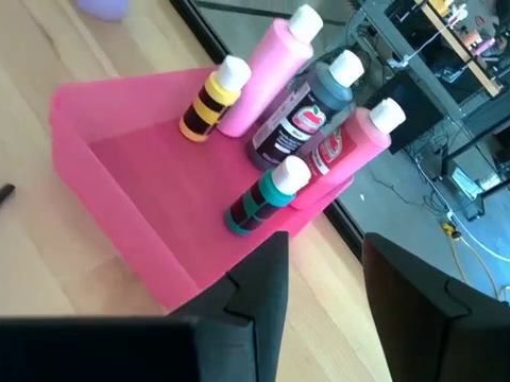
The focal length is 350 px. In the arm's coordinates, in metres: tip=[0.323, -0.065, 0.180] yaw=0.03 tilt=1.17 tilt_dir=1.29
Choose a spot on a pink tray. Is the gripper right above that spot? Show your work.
Pink tray: at (155, 184)
Spot straight below the gripper: (140, 371)
Error right in the image ~ -0.031 m, after correcting for the viewing angle (in raw pixels, the point is right of the landing spot)
Error up in the image ~ 0.152 m
Image right, in the arm's axes = (cos(yaw), sin(yaw)) = (cos(0.03), sin(0.03)) = (1.000, 0.030)
Image up, in the arm's axes = (-sin(yaw), cos(yaw)) = (-0.030, 1.000)
Move = error right * image right + error up * image up = -0.031 * (1.000, 0.030) + 0.152 * (-0.030, 1.000) = (-0.036, 0.151) m
Goal = tip + move = (0.323, -0.065) + (-0.036, 0.151) = (0.287, 0.086) m
Distance to move = sqrt((-0.036)**2 + 0.151**2) = 0.155 m
Lined up (within 0.02 m)? 0.155 >= 0.02, so no
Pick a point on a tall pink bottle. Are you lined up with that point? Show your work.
Tall pink bottle: at (283, 52)
Spot straight below the gripper: (140, 371)
Error right in the image ~ 0.021 m
Error up in the image ~ 0.256 m
Image right, in the arm's axes = (cos(yaw), sin(yaw)) = (cos(0.03), sin(0.03)) = (1.000, 0.030)
Image up, in the arm's axes = (-sin(yaw), cos(yaw)) = (-0.030, 1.000)
Move = error right * image right + error up * image up = 0.021 * (1.000, 0.030) + 0.256 * (-0.030, 1.000) = (0.013, 0.257) m
Goal = tip + move = (0.323, -0.065) + (0.013, 0.257) = (0.336, 0.192) m
Distance to move = sqrt(0.013**2 + 0.257**2) = 0.257 m
Lined up (within 0.02 m)? 0.257 >= 0.02, so no
